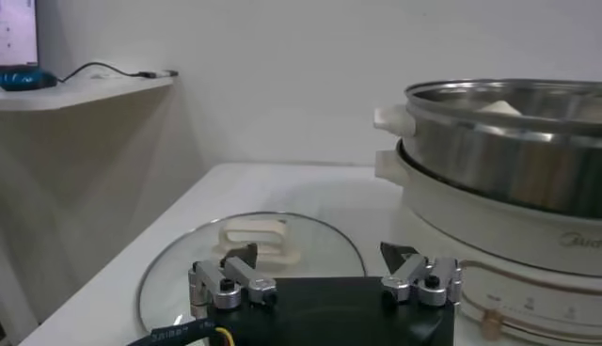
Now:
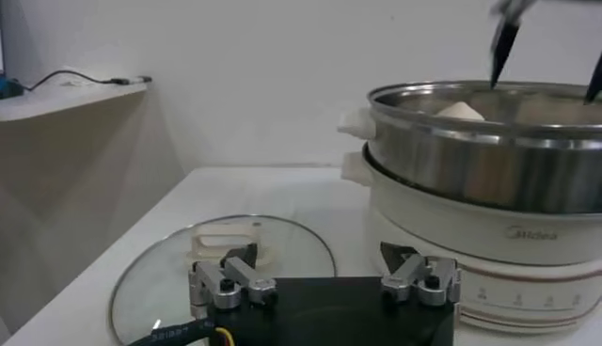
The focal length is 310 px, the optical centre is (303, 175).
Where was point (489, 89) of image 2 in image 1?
[533, 88]
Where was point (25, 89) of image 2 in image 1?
[58, 81]
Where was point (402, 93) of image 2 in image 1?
[440, 90]
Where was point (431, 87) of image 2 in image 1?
[471, 85]
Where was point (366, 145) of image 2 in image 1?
[400, 143]
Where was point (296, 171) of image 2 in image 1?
[320, 169]
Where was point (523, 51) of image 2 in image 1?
[565, 48]
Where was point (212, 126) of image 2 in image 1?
[236, 121]
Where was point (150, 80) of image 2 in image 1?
[176, 74]
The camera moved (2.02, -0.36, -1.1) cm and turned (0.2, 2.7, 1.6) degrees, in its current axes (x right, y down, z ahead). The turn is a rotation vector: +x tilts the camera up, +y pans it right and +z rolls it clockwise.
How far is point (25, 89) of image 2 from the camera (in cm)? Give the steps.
In image 1: (58, 81)
Lens distortion: small
Without the rotation = (58, 81) rotated by (-0.2, -2.7, -1.6) degrees = (31, 86)
Shift in x = 31 − 25 = 6 px, too small to triangulate
Estimated depth ≈ 60.5 cm
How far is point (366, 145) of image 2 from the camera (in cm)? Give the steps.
In image 1: (400, 143)
Lens distortion: small
Without the rotation = (400, 143) rotated by (-0.2, -2.7, -1.6) degrees = (383, 142)
Shift in x = 383 − 366 = 17 px
Pixels from centre = 383 − 303 = 80 px
Depth = (focal length × move right − pixels from centre × move ahead) ÷ shift = (310 × 2.02 − 80 × (-1.1)) ÷ 17 = (626.2 − (-88)) ÷ 17 = 714.2 ÷ 17 = 42.0 cm
